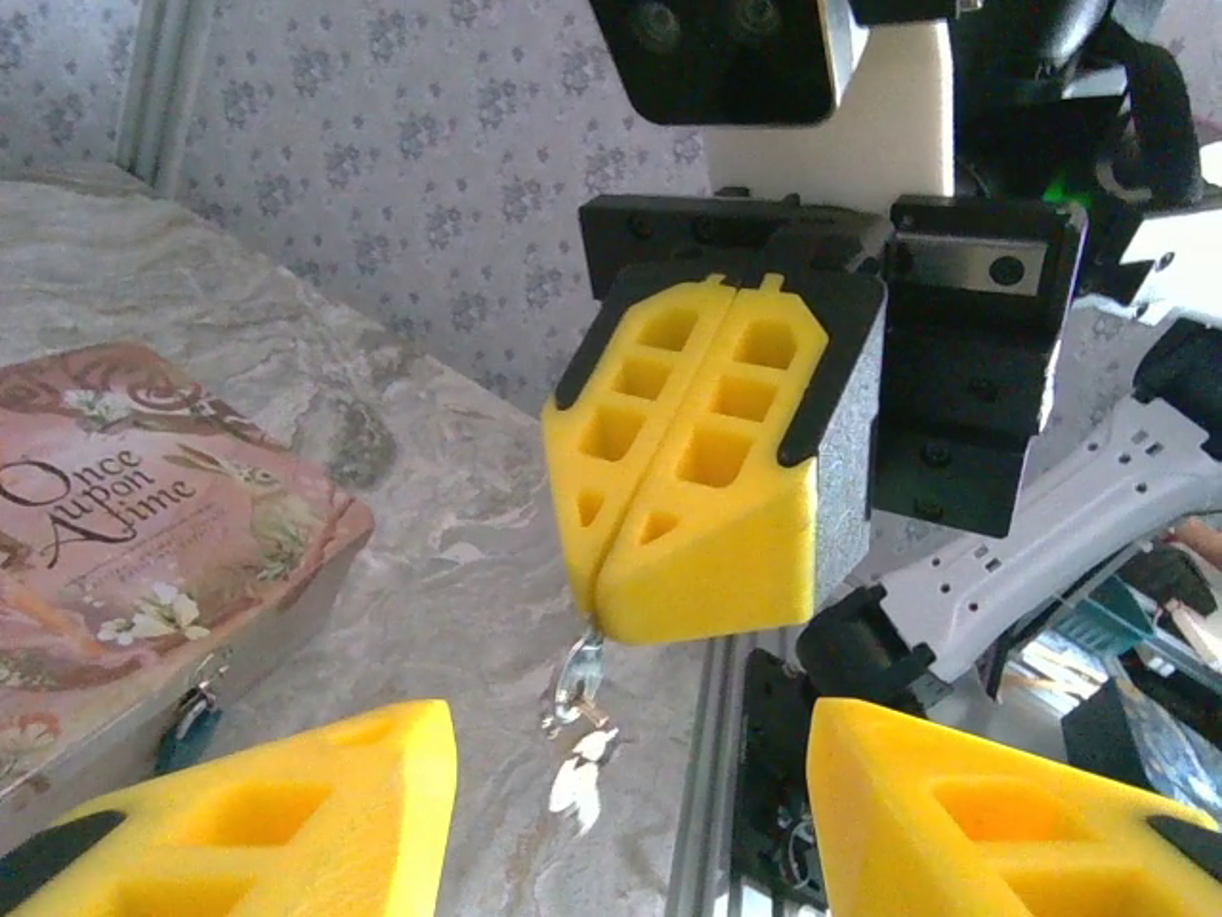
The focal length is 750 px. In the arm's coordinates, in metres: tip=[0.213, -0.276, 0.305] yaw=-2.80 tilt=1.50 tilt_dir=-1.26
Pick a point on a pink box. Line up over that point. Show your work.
Pink box: at (134, 516)
Where the gripper would land: below the picture
Gap right in the picture ≈ -0.146 m
Gap up in the picture ≈ 0.206 m
Picture right, in the arm's axes = (cos(yaw), sin(yaw)) = (cos(-2.80), sin(-2.80)) = (-0.942, -0.335)
Picture up, in the arm's axes = (-sin(yaw), cos(yaw)) = (0.335, -0.942)
Move = gap right × picture right + gap up × picture up = -0.146 × (-0.942, -0.335) + 0.206 × (0.335, -0.942) = (0.207, -0.145) m
Goal = tip + move = (0.213, -0.276) + (0.207, -0.145) = (0.420, -0.421) m
Distance to move = √(0.207² + (-0.145)²) = 0.253 m
Already lined up (within 0.02 m)? 0.253 ≥ 0.02, so no
